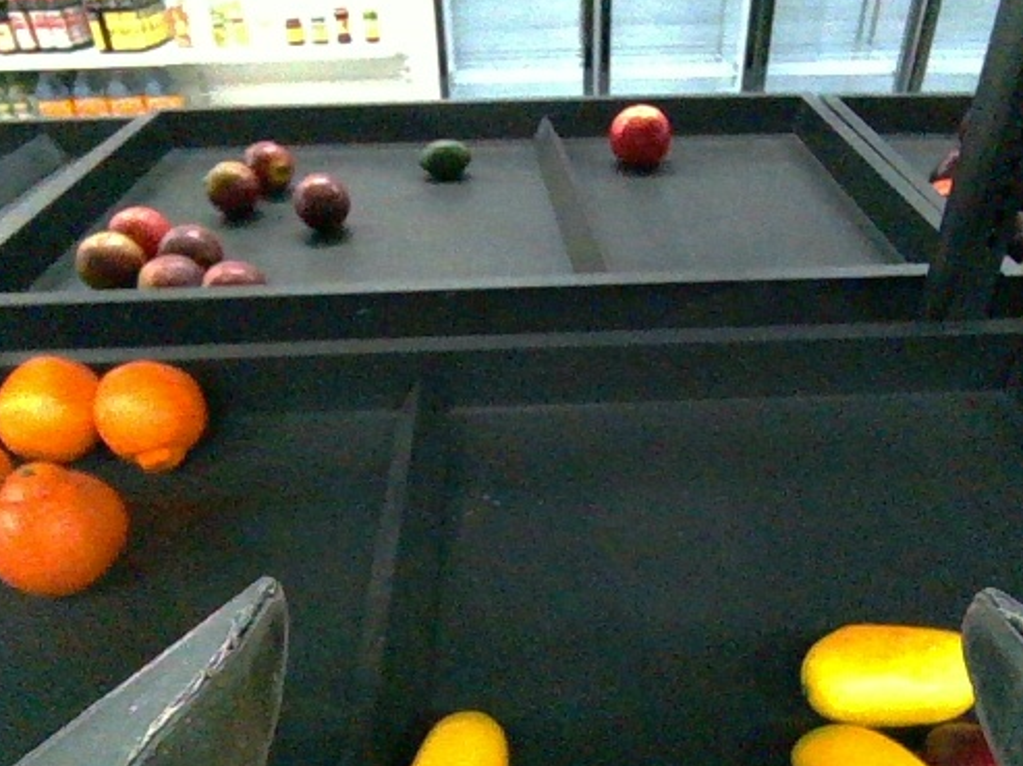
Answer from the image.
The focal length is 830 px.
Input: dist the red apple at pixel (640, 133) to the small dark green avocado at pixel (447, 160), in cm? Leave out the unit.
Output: 31.8
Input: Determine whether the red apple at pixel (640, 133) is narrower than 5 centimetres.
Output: no
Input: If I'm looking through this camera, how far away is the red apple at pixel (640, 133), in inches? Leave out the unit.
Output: 53.2
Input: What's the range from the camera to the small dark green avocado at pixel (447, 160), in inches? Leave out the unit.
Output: 52.8
